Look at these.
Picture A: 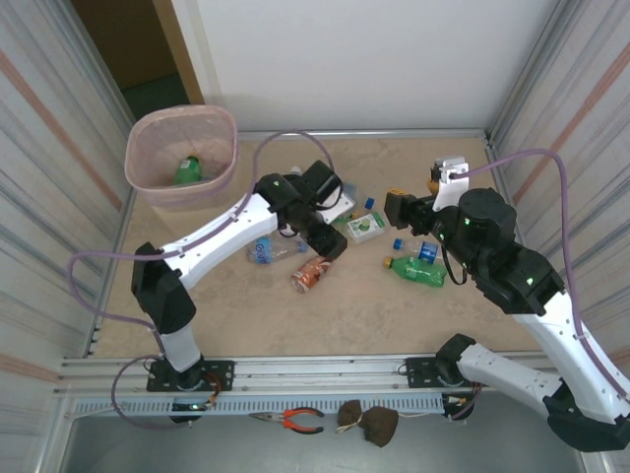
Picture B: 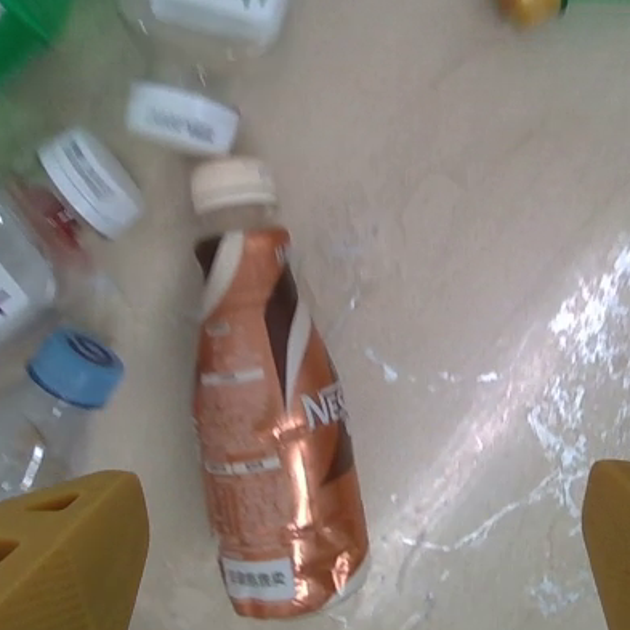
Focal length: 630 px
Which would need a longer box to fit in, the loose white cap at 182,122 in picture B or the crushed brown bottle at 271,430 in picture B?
Between the crushed brown bottle at 271,430 in picture B and the loose white cap at 182,122 in picture B, the bigger item is the crushed brown bottle.
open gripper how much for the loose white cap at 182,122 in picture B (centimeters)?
The width across the loose white cap at 182,122 in picture B works out to 2.0 centimetres.
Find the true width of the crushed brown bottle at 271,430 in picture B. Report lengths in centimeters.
The real width of the crushed brown bottle at 271,430 in picture B is roughly 5.1 centimetres.
